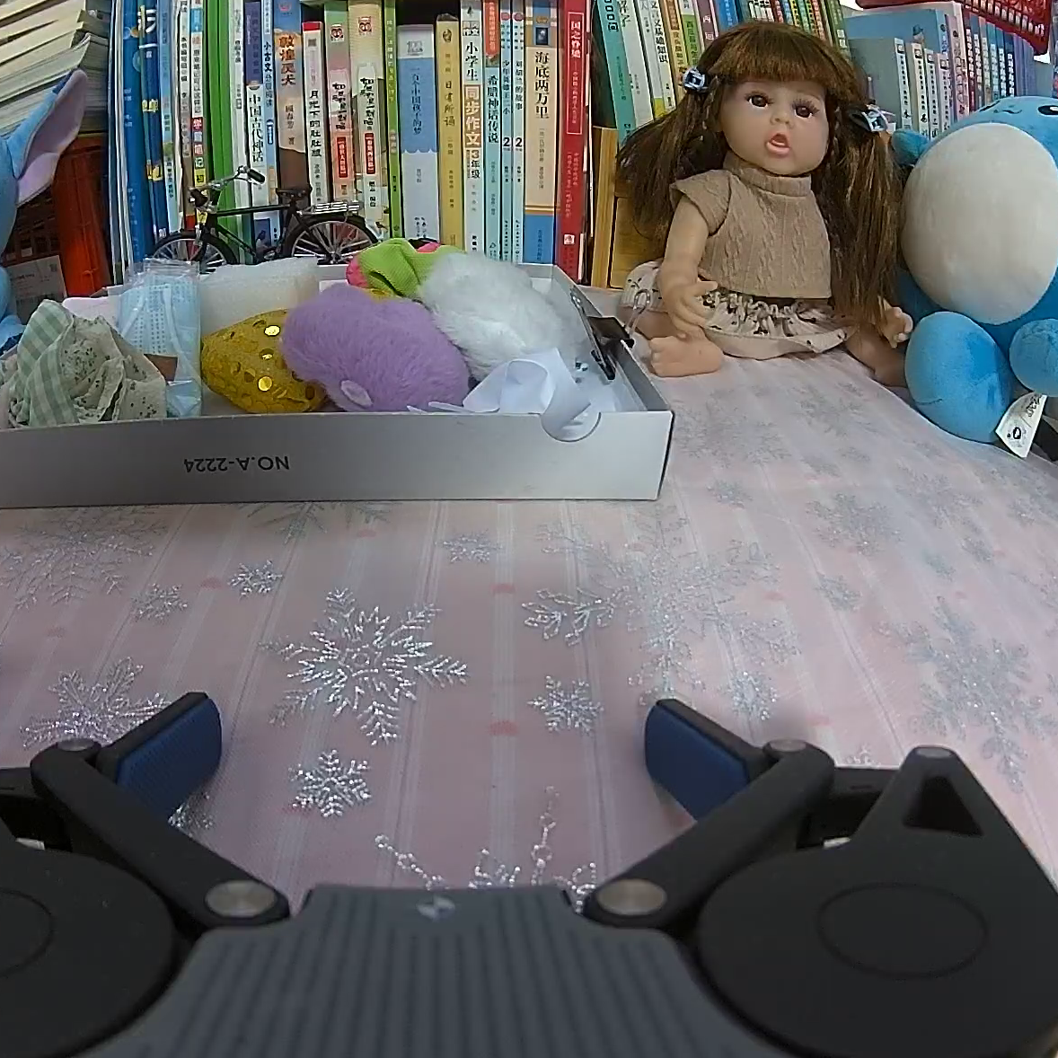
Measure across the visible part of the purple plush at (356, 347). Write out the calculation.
Actual size ≈ 7.0 cm
Edges: (281, 346), (457, 350)
Size in pixels = √((457 - 281)² + (350 - 346)²) = 176 px
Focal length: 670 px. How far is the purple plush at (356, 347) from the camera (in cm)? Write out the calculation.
Depth = focal length × actual size / size in pixels = 670 × 7.0 / 176 = 26.6 cm
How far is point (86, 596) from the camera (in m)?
0.191
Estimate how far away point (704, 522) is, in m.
0.224
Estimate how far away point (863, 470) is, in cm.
25.9
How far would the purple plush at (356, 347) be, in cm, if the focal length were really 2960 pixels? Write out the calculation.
Depth = focal length × actual size / size in pixels = 2960 × 7.0 / 176 = 117.7 cm
